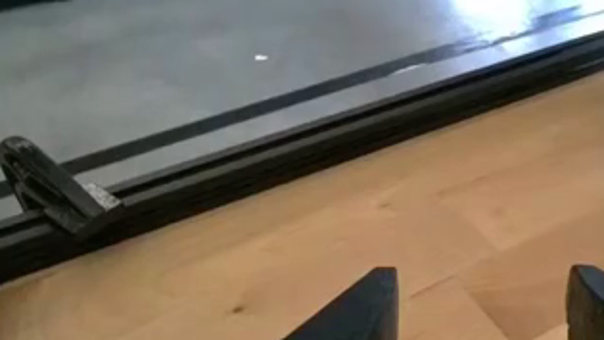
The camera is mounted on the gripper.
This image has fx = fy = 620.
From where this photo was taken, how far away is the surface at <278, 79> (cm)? 201.8 cm
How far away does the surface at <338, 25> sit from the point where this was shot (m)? 2.271 m
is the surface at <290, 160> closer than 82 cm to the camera yes
